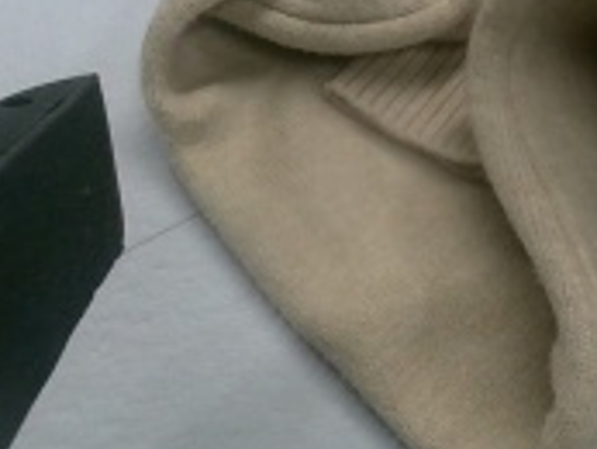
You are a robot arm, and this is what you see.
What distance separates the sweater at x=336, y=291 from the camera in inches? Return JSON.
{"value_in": 6.0}

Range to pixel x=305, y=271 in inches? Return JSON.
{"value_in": 6.1}

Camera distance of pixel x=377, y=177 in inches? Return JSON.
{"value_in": 6.5}

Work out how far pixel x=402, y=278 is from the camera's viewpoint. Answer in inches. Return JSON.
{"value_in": 6.0}

